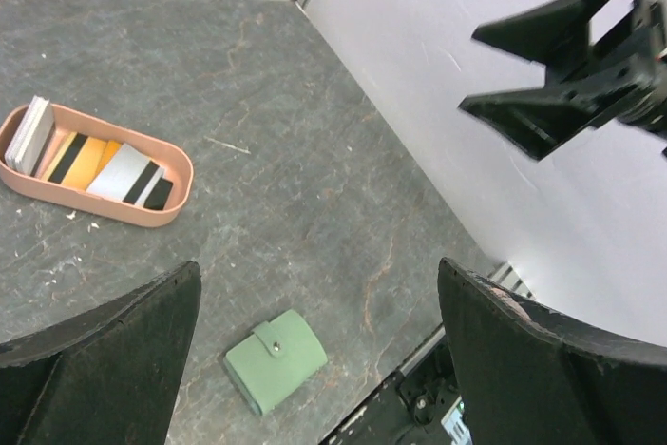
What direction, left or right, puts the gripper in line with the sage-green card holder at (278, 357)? Left, I think.
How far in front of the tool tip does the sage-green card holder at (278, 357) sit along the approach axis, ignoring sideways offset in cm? Looks like 9.1cm.
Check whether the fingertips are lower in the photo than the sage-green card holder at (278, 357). No.
